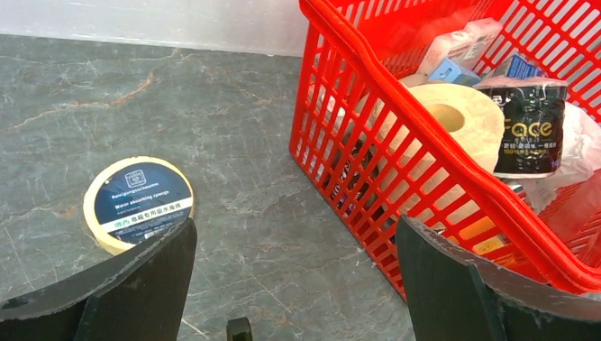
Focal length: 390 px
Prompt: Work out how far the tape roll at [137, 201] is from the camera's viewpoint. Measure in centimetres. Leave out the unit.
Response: 39.7

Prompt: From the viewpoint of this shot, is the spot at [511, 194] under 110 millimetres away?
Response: no

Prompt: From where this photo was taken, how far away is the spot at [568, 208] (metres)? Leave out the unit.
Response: 0.419

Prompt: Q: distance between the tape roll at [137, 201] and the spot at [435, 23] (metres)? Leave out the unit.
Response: 0.435

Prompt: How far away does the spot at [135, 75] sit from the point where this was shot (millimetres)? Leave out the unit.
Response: 533

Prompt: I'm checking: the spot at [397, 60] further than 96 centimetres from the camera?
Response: no

